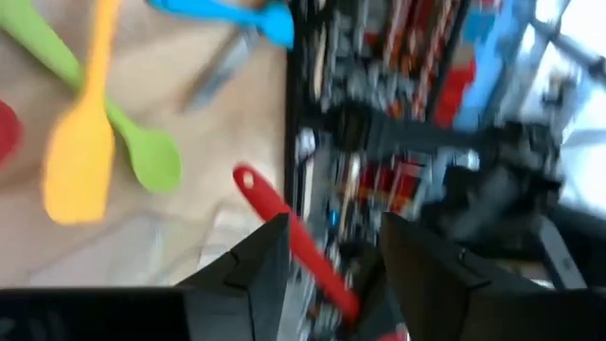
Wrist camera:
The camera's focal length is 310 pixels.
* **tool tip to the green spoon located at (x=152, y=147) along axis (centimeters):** 12.1
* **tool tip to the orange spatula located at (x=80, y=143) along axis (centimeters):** 5.9
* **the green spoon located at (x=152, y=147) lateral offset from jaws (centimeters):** left: 12.3
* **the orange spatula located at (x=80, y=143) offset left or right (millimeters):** left: 129
